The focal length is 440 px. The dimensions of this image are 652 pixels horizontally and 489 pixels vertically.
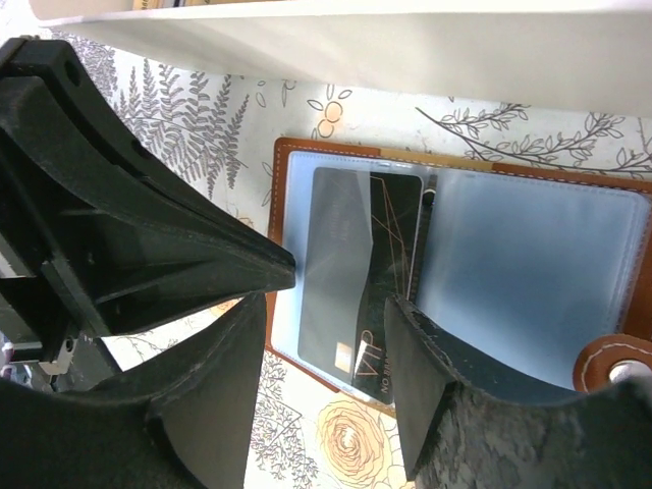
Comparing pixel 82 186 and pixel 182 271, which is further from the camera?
pixel 182 271

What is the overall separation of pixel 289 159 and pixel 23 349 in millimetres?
128

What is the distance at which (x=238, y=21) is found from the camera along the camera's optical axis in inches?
4.65

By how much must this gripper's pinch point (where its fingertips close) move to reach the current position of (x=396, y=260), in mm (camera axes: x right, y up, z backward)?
(27, 14, -19)

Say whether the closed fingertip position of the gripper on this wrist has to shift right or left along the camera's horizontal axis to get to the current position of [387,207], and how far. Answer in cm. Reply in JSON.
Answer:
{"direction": "right", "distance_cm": 2.4}

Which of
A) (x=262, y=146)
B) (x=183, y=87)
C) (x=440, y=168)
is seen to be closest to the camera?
(x=440, y=168)

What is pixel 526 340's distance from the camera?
0.466ft

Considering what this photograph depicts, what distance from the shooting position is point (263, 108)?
0.724 feet

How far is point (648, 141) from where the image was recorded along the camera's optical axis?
0.124m

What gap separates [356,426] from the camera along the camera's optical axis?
19.0 centimetres

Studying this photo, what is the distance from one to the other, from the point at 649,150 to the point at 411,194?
2.86 inches

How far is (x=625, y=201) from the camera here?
0.407ft

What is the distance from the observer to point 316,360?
19.7 centimetres

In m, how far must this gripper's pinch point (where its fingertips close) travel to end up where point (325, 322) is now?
0.045

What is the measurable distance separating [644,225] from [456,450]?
9.6cm

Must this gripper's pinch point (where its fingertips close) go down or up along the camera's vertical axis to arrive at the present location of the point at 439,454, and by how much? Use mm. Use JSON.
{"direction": "down", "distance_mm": 17}

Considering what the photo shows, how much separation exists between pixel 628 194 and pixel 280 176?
0.461ft

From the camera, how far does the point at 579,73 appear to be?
9.8 centimetres

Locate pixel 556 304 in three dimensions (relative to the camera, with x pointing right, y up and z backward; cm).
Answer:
(7.2, -1.9, -13.6)

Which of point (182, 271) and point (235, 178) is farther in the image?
point (235, 178)

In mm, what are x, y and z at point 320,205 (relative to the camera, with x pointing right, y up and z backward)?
(-2, 17, -190)

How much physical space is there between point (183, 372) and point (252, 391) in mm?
46

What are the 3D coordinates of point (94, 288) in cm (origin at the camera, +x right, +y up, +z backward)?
(-8.4, -1.6, -15.9)

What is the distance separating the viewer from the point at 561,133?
137 mm

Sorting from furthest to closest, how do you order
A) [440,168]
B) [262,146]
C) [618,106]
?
[262,146] > [440,168] > [618,106]

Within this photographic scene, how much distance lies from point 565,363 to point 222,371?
106 millimetres

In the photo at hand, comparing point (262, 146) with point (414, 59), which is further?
point (262, 146)
